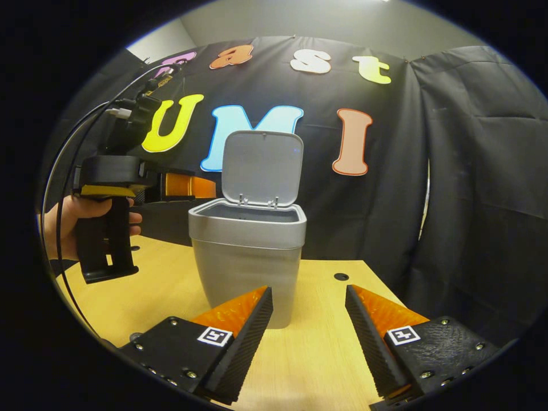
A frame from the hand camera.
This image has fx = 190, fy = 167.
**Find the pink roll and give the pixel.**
I can't tell, because I don't see any pink roll.

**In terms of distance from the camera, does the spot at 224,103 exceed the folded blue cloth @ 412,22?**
I can't spot any folded blue cloth.

**Estimate how far the spot at 242,146 lies from the spot at 228,153 in the physical scene. [mm] Roughly is fine. Tell me briefly.**
Looks like 37 mm.

